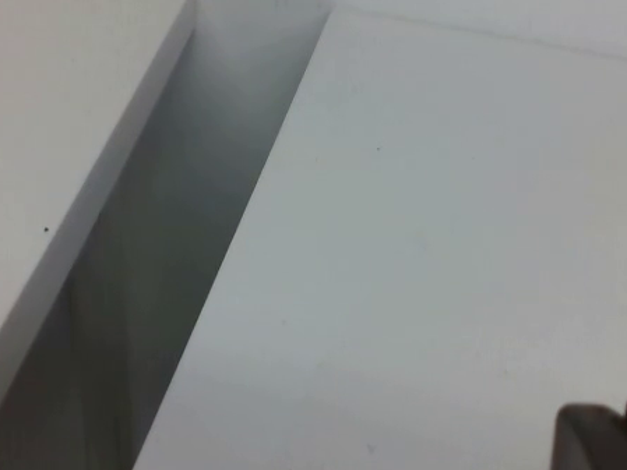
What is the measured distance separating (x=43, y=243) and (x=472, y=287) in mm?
192

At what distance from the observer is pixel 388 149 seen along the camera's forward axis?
0.457 metres

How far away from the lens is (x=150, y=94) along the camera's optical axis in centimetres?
50.6

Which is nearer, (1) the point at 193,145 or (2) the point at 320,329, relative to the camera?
(2) the point at 320,329

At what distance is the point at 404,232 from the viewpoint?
403mm

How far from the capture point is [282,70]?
0.617 m

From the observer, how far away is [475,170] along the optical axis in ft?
1.478

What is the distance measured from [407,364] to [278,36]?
13.15 inches

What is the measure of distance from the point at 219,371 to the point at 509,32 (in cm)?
35.4

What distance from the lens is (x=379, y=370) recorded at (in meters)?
0.332

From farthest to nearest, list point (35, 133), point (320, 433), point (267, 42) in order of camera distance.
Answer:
point (267, 42)
point (35, 133)
point (320, 433)

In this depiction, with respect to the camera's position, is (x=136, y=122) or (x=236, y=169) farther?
(x=236, y=169)

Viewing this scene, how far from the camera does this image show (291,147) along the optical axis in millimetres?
449

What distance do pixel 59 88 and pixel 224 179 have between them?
0.229 m

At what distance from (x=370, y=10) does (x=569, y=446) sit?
0.507 meters

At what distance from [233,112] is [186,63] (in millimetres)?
51

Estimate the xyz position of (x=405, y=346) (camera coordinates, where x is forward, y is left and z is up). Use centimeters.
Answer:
(34.4, -3.8, -4.6)

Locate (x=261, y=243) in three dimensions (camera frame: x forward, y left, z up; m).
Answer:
(0.385, 0.024, -0.004)

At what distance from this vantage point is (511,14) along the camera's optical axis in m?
0.563

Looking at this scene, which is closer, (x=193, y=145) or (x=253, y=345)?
(x=253, y=345)

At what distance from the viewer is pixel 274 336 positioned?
340 mm

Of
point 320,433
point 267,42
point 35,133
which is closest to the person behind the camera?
point 320,433

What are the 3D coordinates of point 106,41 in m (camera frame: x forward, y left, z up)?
(0.518, 0.127, 0.119)
